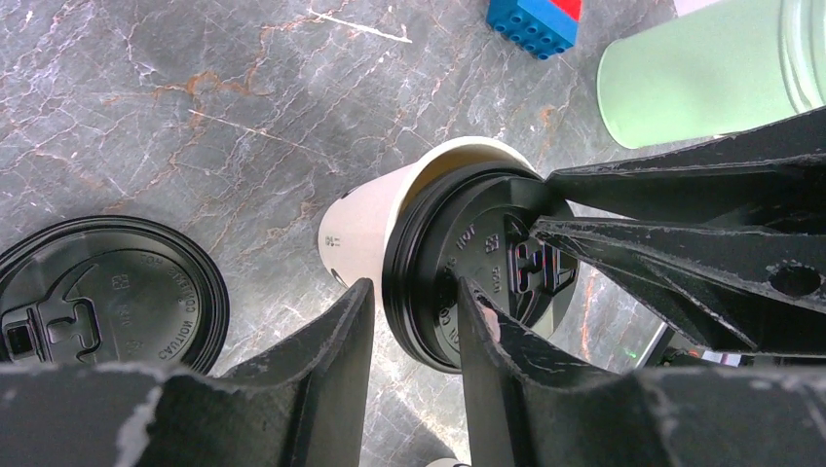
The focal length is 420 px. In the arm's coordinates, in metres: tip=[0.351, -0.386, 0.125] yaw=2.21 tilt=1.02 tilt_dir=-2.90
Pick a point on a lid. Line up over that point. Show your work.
Lid: at (113, 289)
Going straight down, the gripper lands at: (414, 287)
Gap right in the image: about -0.095 m
Gap up in the image: about -0.003 m
Image right, in the arm's axes = (cos(yaw), sin(yaw)) = (cos(2.21), sin(2.21)) = (-0.597, 0.803)
Image up, in the arm's axes = (-sin(yaw), cos(yaw)) = (-0.803, -0.597)
Move = gap right * image right + gap up * image up = -0.095 * (-0.597, 0.803) + (-0.003) * (-0.803, -0.597) = (0.059, -0.074) m
New position = tip + move = (0.351, -0.386) + (0.059, -0.074) = (0.410, -0.460) m
Length of the move = sqrt(0.059^2 + (-0.074)^2) = 0.095 m
Lined up before the move (within 0.02 m)? 0.095 >= 0.02, so no
